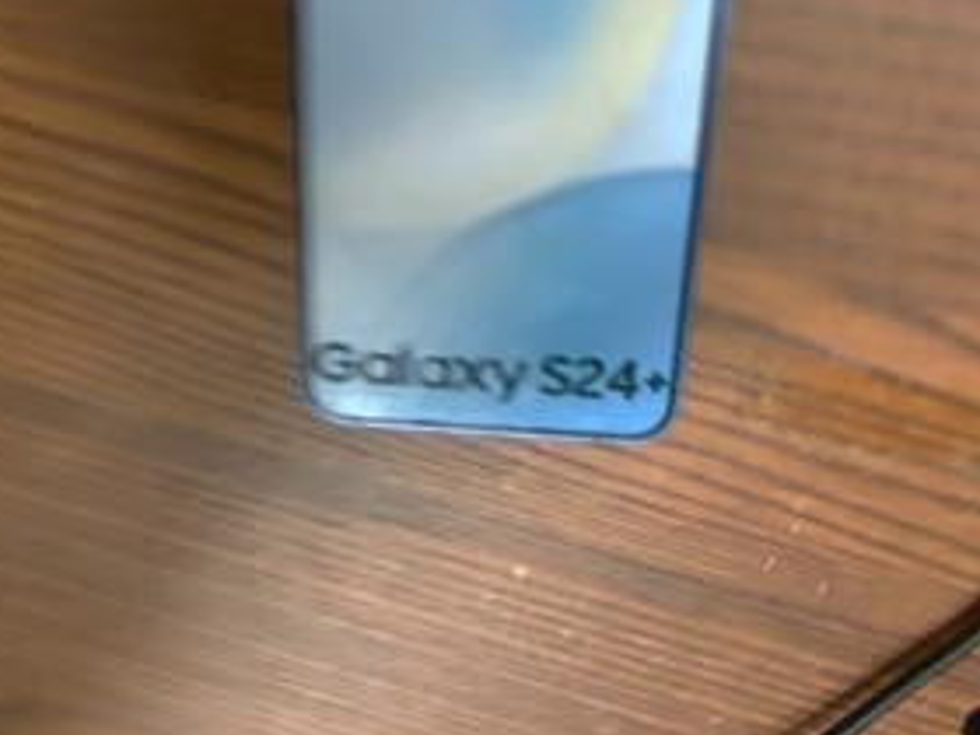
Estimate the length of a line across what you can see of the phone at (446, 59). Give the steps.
Actual span ≈ 7.6 cm
Endpoints: (295, 59), (722, 59)
Apparent span = 722 - 295 = 427 px
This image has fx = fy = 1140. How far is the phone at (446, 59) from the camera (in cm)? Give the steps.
Distance from the camera = focal length * actual span / apparent span = 1140 * 7.6 / 427 = 20.3 cm
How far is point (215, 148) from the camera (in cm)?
22.6
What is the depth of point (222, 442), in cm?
25.2
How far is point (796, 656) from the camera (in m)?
0.254
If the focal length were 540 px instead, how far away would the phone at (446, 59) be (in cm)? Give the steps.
Distance from the camera = focal length * actual span / apparent span = 540 * 7.6 / 427 = 9.6 cm
